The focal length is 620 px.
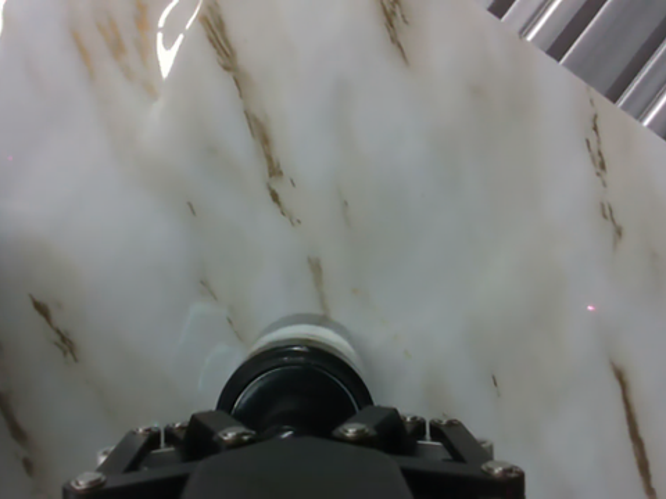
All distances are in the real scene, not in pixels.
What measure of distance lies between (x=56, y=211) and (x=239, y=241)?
4.04 inches

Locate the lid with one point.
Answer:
[294,391]

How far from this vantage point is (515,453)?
352 millimetres

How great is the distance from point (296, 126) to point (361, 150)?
0.04 m

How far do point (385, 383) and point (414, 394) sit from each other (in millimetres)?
17

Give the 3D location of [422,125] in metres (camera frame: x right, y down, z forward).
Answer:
(0.049, -0.068, 0.346)

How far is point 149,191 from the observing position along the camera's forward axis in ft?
1.12

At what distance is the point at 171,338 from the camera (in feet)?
1.13

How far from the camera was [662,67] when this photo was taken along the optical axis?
353 millimetres

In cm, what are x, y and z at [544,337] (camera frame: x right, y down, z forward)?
(11.6, 4.8, 35.1)

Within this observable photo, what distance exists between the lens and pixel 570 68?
350 mm

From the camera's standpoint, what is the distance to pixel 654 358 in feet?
1.16

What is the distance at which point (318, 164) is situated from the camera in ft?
1.13

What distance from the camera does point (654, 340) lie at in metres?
0.35

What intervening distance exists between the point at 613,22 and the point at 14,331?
1.220 feet
